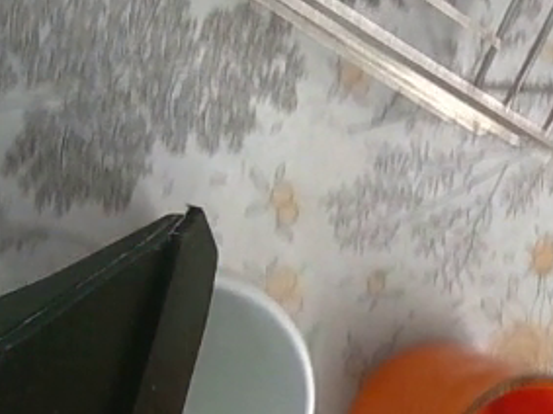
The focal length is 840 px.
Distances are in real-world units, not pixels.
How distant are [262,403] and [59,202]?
4.61 inches

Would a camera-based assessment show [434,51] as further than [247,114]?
Yes

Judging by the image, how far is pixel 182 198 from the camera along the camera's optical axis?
1.147ft

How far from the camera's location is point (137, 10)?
0.339 meters

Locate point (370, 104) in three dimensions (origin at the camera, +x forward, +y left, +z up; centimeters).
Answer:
(36.9, -4.1, 4.5)

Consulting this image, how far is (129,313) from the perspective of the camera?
0.122 m

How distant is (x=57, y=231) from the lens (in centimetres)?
33.7

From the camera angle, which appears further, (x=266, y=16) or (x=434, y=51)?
(x=434, y=51)

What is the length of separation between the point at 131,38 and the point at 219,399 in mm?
142

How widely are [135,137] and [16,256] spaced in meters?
0.059

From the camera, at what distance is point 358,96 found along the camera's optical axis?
14.46 inches

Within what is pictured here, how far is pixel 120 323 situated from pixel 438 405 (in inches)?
8.65

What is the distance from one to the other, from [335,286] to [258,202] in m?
0.050

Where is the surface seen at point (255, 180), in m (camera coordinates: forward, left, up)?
(0.357, 0.007, 0.011)

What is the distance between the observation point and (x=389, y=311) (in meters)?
0.379

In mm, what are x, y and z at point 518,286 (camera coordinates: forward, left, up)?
(398, -117, -39)

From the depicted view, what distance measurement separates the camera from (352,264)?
0.372m

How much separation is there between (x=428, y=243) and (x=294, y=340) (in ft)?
0.471

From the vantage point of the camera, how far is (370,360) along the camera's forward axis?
378 mm

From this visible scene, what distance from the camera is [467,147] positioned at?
0.385m
